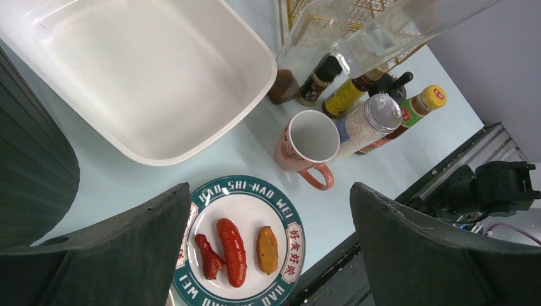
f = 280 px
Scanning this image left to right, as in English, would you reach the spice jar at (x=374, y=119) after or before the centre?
after
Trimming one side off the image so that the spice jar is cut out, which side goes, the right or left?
right
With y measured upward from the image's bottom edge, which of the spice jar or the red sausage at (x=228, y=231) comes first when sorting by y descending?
the spice jar
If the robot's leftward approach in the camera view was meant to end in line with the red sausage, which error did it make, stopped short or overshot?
stopped short
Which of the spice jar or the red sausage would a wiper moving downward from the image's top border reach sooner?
the spice jar
